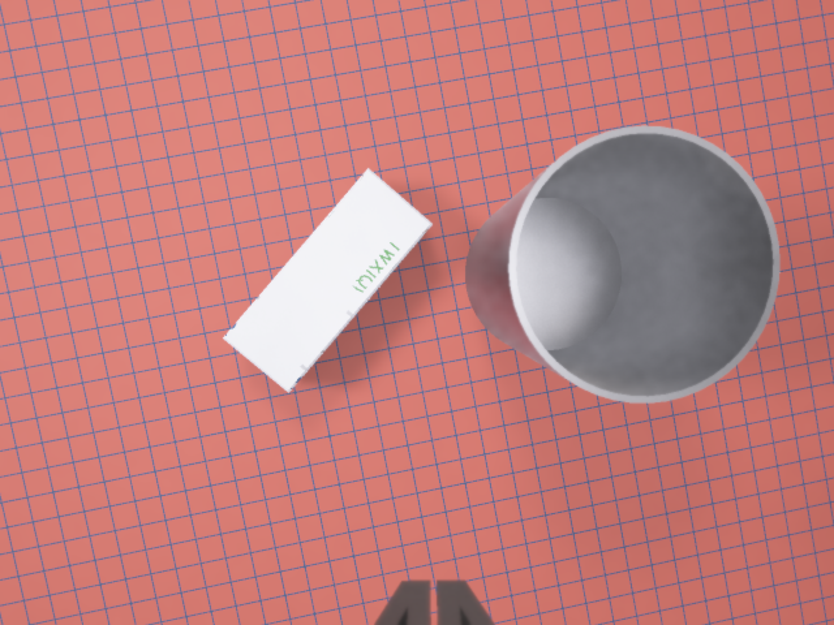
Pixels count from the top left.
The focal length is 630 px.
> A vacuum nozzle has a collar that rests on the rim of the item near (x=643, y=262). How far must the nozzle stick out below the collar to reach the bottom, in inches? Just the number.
3.7
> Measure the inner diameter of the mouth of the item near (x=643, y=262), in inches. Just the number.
2.5
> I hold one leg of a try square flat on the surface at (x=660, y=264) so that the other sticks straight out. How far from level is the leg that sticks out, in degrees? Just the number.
1
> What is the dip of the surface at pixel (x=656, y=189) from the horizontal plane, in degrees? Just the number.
88
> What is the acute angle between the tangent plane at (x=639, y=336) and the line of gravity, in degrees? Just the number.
1
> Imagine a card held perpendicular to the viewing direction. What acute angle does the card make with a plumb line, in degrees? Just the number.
86
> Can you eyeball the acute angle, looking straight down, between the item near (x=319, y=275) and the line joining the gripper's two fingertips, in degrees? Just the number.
49
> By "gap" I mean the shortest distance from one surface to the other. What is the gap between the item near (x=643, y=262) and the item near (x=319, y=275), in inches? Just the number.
0.7
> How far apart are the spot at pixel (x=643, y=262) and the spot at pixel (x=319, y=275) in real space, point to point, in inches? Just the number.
4.6
